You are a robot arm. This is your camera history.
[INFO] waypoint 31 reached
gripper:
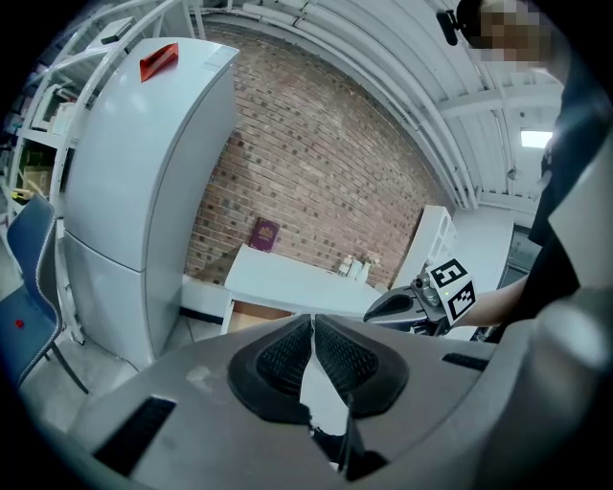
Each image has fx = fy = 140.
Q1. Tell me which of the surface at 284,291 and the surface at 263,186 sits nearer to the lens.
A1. surface at 284,291

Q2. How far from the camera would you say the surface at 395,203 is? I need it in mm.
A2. 1405

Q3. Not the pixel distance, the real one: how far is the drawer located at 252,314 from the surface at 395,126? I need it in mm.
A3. 2088

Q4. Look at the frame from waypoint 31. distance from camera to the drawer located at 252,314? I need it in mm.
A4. 641

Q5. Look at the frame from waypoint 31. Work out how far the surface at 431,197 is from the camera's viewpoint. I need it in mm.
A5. 1658

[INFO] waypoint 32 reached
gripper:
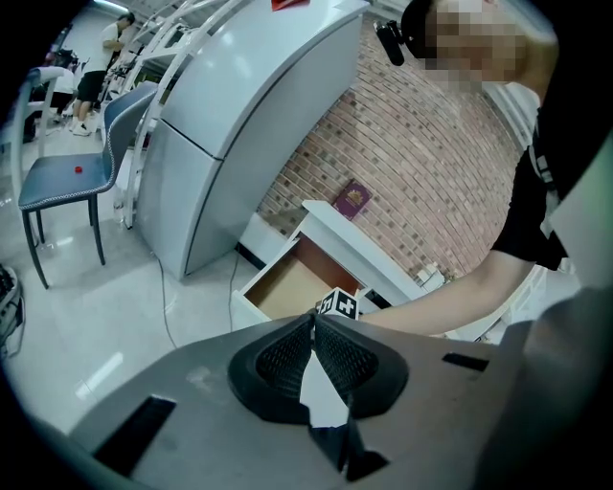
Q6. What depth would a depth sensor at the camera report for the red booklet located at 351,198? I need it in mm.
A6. 840

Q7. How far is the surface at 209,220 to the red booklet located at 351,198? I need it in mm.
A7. 776

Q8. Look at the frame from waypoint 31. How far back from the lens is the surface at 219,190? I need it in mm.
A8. 836

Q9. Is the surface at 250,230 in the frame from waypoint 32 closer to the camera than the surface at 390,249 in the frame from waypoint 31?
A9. Yep.

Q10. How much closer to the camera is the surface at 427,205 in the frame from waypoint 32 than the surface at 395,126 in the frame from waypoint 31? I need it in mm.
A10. 373

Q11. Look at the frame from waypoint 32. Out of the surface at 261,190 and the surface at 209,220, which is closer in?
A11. surface at 209,220

